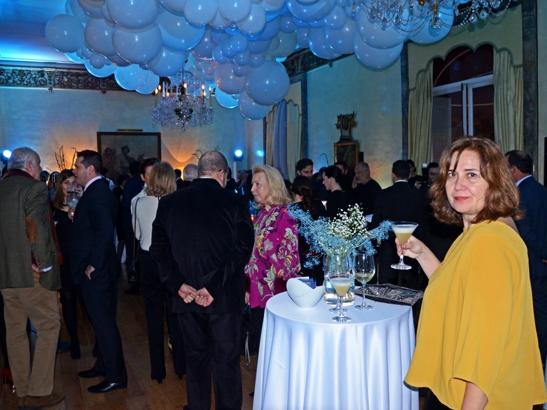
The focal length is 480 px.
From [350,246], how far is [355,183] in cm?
487

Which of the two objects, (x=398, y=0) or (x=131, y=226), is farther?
(x=131, y=226)

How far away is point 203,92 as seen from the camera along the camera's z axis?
425 inches

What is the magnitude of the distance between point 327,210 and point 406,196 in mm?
789

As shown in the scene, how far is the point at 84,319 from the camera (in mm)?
5321

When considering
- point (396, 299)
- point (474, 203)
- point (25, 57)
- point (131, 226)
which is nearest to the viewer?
point (474, 203)

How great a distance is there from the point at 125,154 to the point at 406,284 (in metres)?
10.4

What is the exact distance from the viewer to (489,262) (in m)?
1.40

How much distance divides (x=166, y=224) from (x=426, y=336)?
166 cm

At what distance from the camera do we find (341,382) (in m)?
2.14

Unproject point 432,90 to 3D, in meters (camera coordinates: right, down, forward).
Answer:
(2.78, -2.00, 8.47)

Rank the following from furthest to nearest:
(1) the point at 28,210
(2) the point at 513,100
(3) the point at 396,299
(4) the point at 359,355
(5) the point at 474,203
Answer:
(2) the point at 513,100, (1) the point at 28,210, (3) the point at 396,299, (4) the point at 359,355, (5) the point at 474,203

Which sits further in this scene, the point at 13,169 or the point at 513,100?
the point at 513,100

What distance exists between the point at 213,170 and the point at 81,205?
1.14 meters

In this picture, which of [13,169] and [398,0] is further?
[398,0]

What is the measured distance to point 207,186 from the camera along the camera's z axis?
9.26ft

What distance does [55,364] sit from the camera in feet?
13.4

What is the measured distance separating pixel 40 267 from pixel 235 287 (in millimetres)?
1373

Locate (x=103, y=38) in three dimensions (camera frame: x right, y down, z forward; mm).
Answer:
(-1638, -1609, 4656)

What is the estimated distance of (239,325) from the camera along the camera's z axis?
290 centimetres

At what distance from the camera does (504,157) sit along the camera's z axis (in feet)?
5.02

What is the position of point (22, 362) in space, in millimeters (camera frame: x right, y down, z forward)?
(-1740, 1094, 3339)

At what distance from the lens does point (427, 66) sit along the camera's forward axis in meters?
8.55
